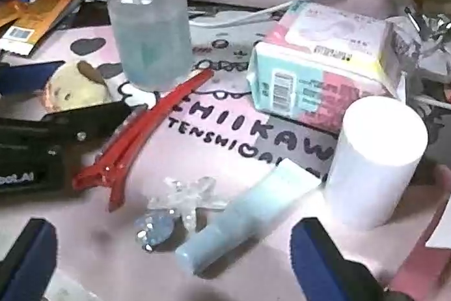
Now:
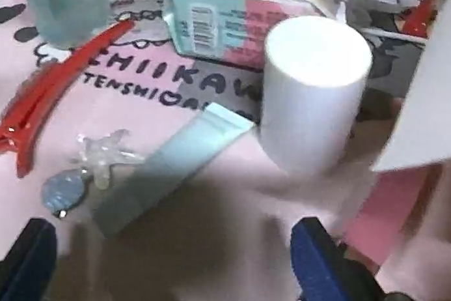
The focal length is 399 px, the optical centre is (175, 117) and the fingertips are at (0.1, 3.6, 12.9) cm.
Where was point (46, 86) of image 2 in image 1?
[137, 130]
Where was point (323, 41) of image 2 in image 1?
[389, 123]
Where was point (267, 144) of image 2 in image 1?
[330, 199]
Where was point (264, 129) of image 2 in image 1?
[329, 187]
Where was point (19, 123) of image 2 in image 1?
[114, 163]
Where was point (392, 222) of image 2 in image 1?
[428, 275]
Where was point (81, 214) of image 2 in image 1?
[167, 249]
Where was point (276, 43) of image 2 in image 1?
[353, 121]
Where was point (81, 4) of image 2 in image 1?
[169, 54]
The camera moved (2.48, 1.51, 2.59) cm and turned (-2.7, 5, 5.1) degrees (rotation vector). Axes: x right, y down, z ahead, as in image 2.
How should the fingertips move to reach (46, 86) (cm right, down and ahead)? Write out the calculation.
Match in image 1: (137, 130)
Lens distortion: too large to triangulate
Depth by eye ≈ 19.2 cm
Right of the camera ≈ -6.4 cm
Down from the camera ≈ -1.6 cm
From the fingertips = (right, down, depth) − fingertips = (-6.4, -1.6, 19.2) − (0.1, 3.6, 12.9) = (-6.5, -5.2, 6.3) cm
Between the fingers? no
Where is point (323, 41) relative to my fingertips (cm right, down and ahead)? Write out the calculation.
Match in image 1: (389, 123)
Lens distortion: large, but it mostly cancels out here
Without the rotation = (389, 123) rotated by (2.7, -5, -5.1) degrees = (345, 88)
Parallax in y = 88 − 41 = 47 px
Pixels from centre = 88 − 117 = -29 px
Depth = (focal length × move down − pixels from centre × move ahead) / parallax = (399 × 1.51 − (-29) × 2.59) / 47 = (602.49 − (-75.11)) / 47 = 677.6 / 47 = 14.4 cm
Right of the camera ≈ 5.7 cm
Down from the camera ≈ -2.9 cm
From the fingertips = (right, down, depth) − fingertips = (5.7, -2.9, 14.4) − (0.1, 3.6, 12.9) = (5.6, -6.5, 1.5) cm
Between the fingers? no
